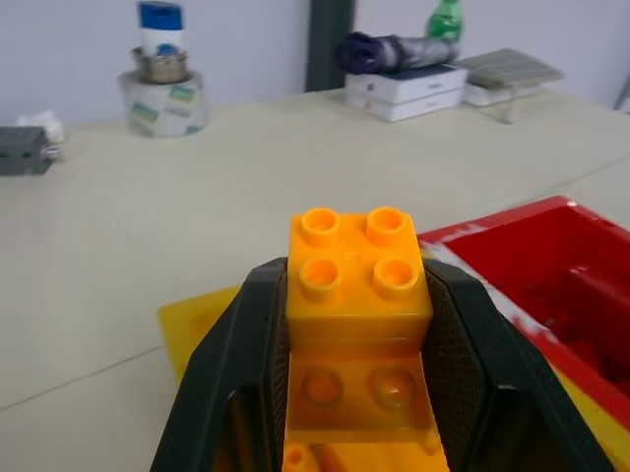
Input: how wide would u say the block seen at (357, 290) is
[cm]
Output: Close to 3.0cm.
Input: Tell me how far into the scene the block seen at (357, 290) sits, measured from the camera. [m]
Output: 0.083m or so.
